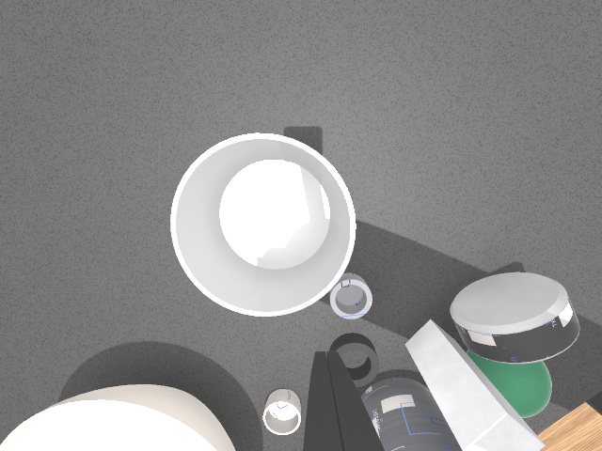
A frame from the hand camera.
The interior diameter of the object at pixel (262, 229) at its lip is 12.5cm.
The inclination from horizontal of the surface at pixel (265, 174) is 0°.
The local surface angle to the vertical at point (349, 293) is 90°.
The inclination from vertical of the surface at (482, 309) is 0°.
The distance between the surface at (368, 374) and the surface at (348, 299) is 7.4cm.
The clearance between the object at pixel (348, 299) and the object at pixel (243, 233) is 2.6cm.
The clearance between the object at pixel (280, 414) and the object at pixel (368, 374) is 5.0cm.
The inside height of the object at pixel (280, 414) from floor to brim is 1.6cm.
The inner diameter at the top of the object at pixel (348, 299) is 2.9cm.
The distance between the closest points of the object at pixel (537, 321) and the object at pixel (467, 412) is 0.6cm.
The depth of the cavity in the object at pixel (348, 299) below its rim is 1.9cm.
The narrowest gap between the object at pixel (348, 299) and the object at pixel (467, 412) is 6.1cm.
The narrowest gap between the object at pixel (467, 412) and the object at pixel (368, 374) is 3.1cm.
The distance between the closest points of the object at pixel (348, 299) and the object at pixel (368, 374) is 2.6cm.
